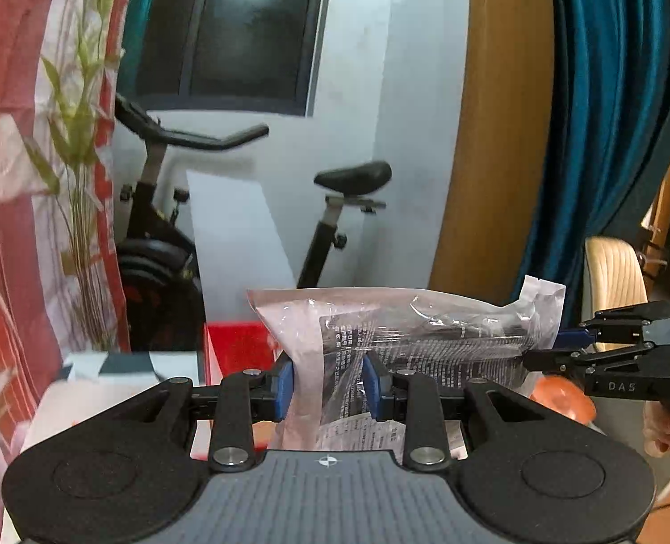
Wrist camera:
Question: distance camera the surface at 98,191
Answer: The surface at 98,191 appears at a camera distance of 25.5 in.

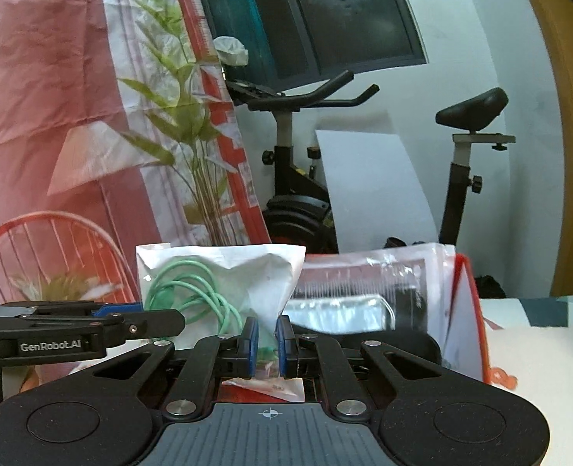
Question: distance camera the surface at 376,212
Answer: The surface at 376,212 appears at a camera distance of 34.8 in.

